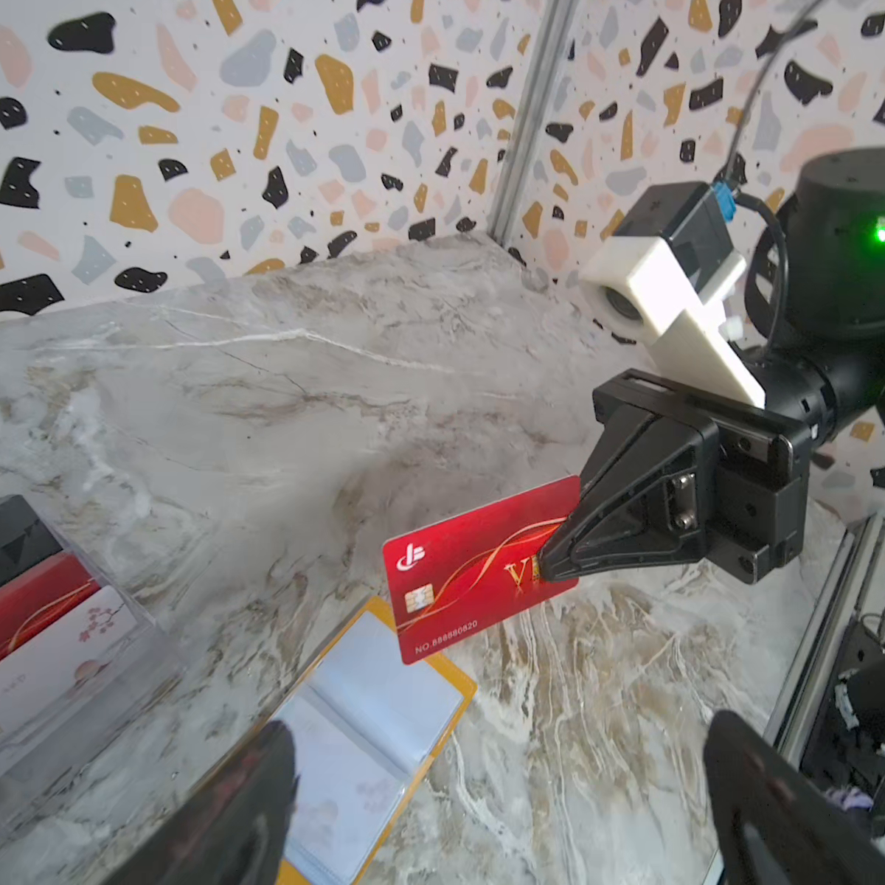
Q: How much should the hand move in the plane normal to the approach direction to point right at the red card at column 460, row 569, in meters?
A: You'd move 0.012 m to the left and 0.033 m down.
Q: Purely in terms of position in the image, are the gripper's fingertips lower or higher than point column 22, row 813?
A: The gripper's fingertips are higher in the image.
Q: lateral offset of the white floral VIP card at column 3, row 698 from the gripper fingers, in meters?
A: Around 0.252 m to the left.
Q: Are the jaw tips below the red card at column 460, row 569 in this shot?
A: Yes.
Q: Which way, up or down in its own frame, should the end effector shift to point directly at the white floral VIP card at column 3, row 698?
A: It's down in the gripper's frame.
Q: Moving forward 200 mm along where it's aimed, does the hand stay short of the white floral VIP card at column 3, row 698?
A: No
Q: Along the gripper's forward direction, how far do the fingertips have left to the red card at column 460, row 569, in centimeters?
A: 9.5 cm forward.
